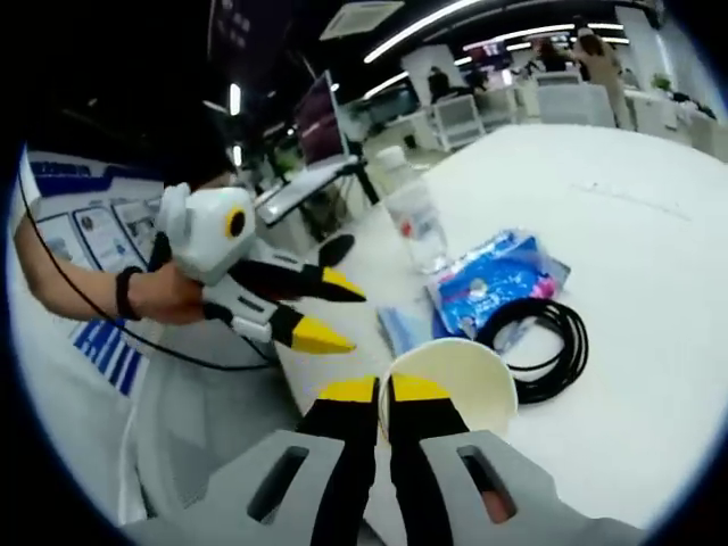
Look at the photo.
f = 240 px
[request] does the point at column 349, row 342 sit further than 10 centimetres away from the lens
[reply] Yes.
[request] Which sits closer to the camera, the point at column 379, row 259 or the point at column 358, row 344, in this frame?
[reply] The point at column 358, row 344.
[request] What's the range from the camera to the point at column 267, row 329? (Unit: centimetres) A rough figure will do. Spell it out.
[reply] Sixteen centimetres.
